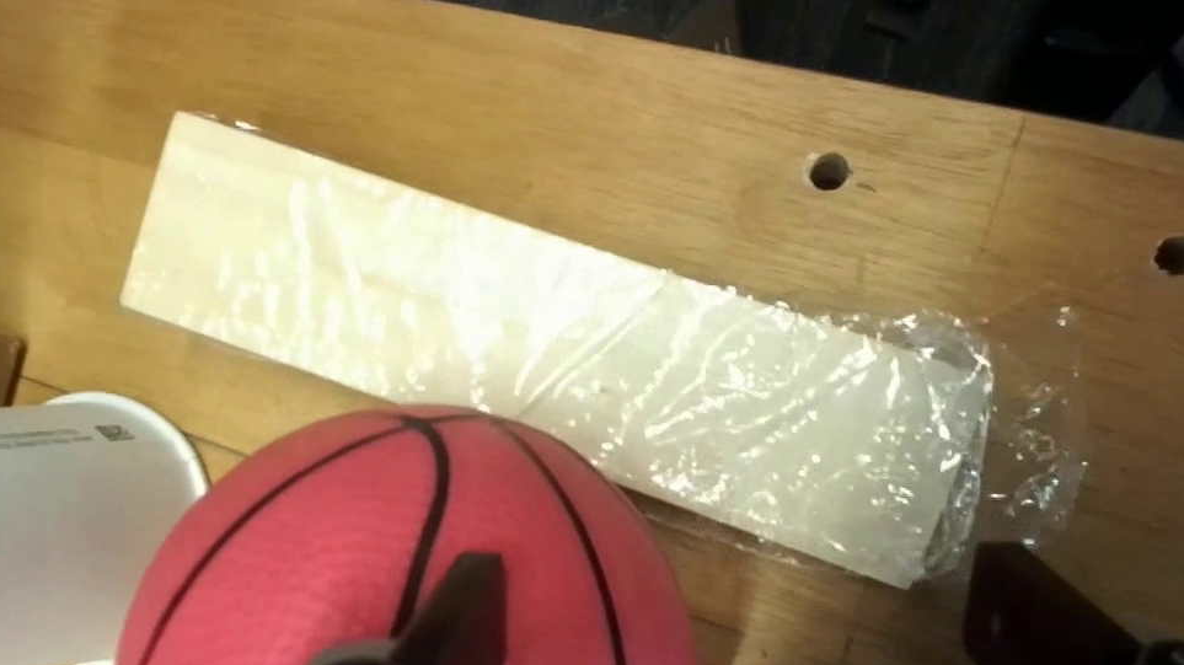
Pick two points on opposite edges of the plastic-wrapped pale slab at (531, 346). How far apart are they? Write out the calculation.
Physical size ≈ 21.6 cm
Opposite edges: (142, 227), (979, 483)
Apparent size = √((979 − 142)² + (483 − 227)²) = 875 px
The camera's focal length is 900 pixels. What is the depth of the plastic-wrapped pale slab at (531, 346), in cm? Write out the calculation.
Depth = focal length × physical size ÷ apparent size = 900 × 21.6 ÷ 875 = 22.2 cm
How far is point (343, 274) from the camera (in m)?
0.226
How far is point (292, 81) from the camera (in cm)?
27.0
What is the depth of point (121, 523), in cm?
24.8
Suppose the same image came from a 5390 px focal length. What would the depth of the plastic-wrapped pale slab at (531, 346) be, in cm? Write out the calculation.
Depth = focal length × physical size ÷ apparent size = 5390 × 21.6 ÷ 875 = 133.1 cm
